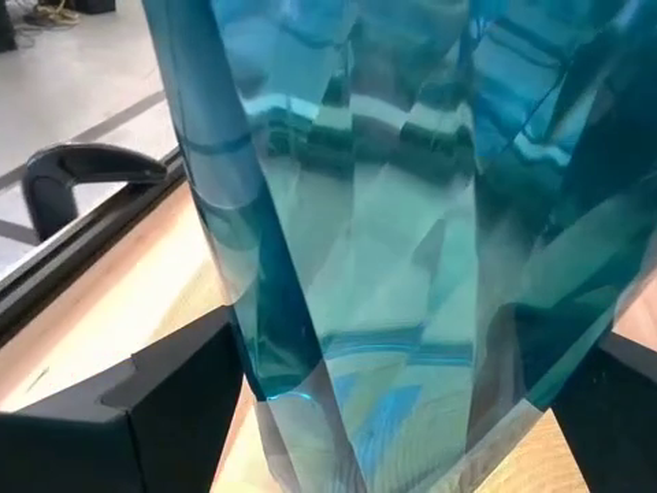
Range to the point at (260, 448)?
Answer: 230mm.
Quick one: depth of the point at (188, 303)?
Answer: 307mm.
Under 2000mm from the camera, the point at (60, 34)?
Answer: No.
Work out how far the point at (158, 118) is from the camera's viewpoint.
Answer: 2710mm.
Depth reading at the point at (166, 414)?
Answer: 69mm.
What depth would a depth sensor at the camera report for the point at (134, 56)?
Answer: 3515mm.
